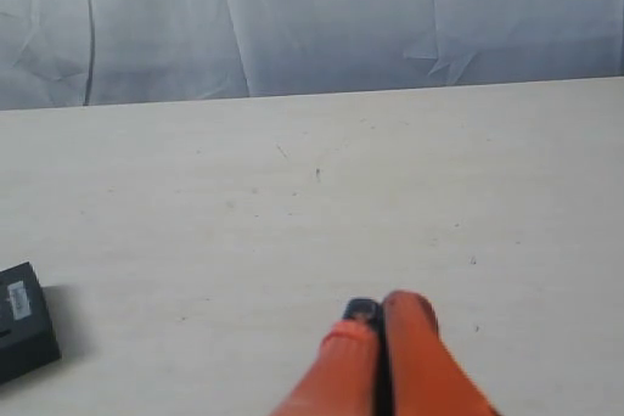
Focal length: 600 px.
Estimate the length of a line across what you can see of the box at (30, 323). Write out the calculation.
Real size: about 7.3 cm
Endpoints: (30, 265), (30, 372)
Size in pixels = 372 - 265 = 107 px
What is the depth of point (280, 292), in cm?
42.0
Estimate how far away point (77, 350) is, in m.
0.384
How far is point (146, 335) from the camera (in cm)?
39.2
